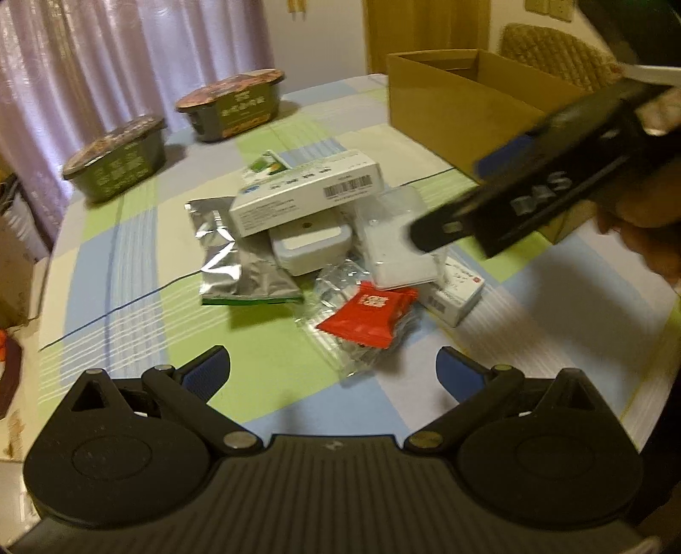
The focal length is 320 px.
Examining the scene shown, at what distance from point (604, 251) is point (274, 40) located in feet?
4.602

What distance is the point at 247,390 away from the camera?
0.224m

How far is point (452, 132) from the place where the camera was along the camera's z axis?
0.361 meters

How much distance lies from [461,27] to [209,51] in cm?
106.0

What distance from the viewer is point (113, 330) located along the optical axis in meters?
0.267

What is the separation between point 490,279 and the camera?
0.270 meters

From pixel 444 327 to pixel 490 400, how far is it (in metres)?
0.179

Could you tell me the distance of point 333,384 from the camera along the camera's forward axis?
0.223 m

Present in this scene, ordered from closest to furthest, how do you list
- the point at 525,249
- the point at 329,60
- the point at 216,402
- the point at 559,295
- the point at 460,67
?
the point at 216,402 < the point at 559,295 < the point at 525,249 < the point at 460,67 < the point at 329,60

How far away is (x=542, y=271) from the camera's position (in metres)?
0.269

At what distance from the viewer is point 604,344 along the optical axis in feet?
0.680

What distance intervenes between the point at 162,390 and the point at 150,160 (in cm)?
50.6

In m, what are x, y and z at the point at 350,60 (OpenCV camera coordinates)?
(0.041, -0.596, 0.753)

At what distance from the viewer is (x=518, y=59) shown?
0.679 meters

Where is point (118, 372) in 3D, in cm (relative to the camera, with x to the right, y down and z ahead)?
(-20.2, 9.2, 23.5)

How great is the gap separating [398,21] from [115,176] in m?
0.748

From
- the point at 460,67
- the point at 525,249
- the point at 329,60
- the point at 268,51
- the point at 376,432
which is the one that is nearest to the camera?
the point at 376,432

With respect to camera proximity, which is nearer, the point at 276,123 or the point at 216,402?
the point at 216,402

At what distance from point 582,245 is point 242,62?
150.8 cm

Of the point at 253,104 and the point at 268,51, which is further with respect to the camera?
the point at 268,51

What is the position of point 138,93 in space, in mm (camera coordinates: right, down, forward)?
(-882, -805, 1059)

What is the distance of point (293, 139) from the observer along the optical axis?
481 mm

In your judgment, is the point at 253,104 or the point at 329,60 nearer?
the point at 253,104
